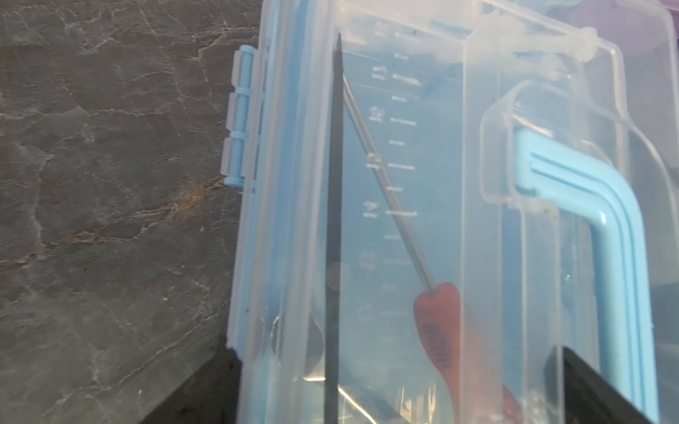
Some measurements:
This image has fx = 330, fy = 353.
The distance from the camera to pixel (216,156) comes out to seven inches.
The camera is separated from pixel (197,221) by seven inches.
The distance from the camera to pixel (44,189) is seven inches.
The direct distance between pixel (88,339) and pixel (144,3) works out to six inches.
The depth at pixel (88,339) is seven inches.
